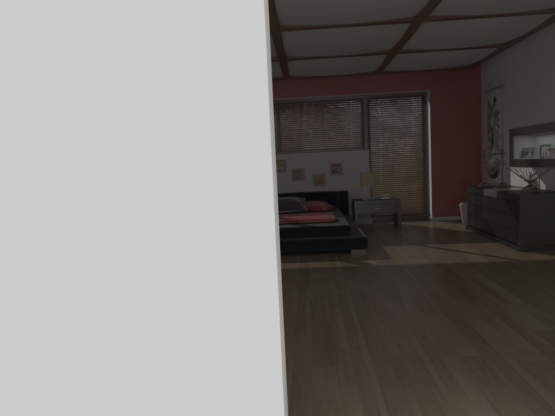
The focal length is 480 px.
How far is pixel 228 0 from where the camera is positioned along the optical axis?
148 centimetres

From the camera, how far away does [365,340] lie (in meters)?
2.83

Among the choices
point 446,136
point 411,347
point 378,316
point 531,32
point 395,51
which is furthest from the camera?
point 446,136

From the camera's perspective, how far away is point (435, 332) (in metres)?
2.91

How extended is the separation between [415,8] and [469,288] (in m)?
2.47

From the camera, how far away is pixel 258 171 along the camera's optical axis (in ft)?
5.01

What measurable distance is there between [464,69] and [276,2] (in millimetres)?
4734

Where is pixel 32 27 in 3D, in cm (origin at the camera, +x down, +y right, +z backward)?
(-57, -78, -153)

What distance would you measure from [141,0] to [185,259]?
83 centimetres

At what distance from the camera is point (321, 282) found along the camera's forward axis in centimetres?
422

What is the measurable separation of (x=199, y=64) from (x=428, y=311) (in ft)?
8.19

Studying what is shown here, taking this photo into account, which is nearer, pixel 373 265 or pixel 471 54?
pixel 373 265

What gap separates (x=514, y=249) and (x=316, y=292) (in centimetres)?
263

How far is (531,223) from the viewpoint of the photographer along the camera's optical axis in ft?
16.7

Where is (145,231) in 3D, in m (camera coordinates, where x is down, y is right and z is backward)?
(0.08, -0.43, -1.57)

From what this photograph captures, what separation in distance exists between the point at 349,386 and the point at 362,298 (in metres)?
1.47

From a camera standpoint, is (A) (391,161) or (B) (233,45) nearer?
(B) (233,45)

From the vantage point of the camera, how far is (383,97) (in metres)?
7.90

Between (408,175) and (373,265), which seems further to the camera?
(408,175)

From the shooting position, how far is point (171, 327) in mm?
1595

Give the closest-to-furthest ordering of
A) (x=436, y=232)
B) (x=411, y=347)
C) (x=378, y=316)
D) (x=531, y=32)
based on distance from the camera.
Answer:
(x=411, y=347) < (x=378, y=316) < (x=531, y=32) < (x=436, y=232)

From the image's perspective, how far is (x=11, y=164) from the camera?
1576mm

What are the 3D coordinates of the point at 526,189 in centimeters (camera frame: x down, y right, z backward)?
(-22, 297, -573)
